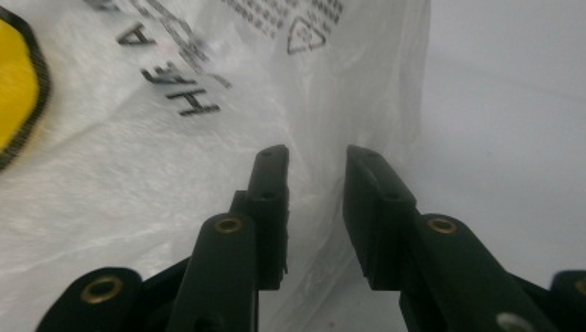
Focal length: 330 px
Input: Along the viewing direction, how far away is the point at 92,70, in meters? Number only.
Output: 0.164
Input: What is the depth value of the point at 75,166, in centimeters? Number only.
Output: 14.6
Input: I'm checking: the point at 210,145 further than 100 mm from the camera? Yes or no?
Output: Yes
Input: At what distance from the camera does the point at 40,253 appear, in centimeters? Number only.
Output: 12.9
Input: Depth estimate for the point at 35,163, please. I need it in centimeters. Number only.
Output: 14.4
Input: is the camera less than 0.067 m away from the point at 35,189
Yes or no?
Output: No
